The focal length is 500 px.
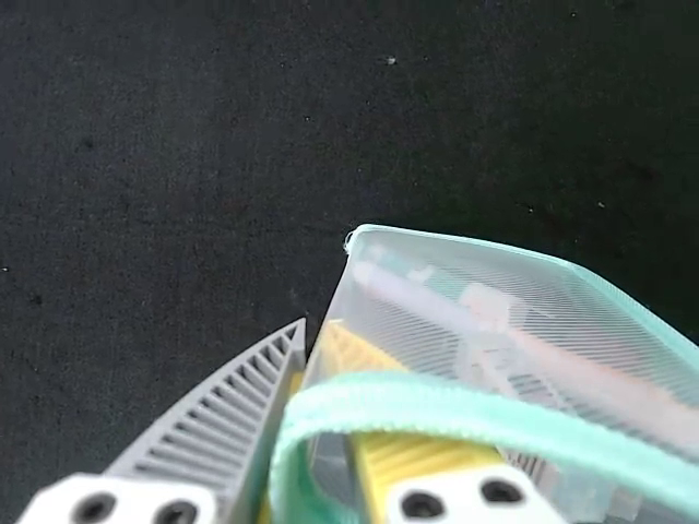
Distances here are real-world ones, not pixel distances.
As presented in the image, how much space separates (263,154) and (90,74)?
0.298ft

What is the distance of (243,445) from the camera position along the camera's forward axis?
84 millimetres

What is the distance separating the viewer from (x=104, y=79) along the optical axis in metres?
0.235

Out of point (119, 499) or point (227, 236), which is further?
point (227, 236)

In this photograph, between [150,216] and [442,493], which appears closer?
[442,493]

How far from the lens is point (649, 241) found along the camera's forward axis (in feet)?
0.757

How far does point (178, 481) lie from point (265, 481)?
0.74 inches

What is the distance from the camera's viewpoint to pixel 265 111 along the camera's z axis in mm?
231

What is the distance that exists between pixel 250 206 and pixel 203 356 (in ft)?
0.242

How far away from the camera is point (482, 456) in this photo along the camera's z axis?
81 millimetres

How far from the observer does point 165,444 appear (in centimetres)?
8.2

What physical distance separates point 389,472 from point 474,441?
1.6cm

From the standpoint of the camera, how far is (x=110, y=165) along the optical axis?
235 millimetres

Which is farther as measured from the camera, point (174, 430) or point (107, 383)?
point (107, 383)

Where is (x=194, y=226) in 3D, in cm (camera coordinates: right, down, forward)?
(-6.8, -1.4, 23.5)

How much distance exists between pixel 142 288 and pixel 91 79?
0.334ft

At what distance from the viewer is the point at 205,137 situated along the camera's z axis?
0.766 ft

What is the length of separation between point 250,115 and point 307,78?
31 mm

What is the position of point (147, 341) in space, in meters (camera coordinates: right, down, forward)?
(-0.089, 0.040, 0.234)

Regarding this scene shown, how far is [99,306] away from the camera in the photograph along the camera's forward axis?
0.234 m

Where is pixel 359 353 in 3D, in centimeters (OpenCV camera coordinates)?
(0.5, 2.1, 10.7)
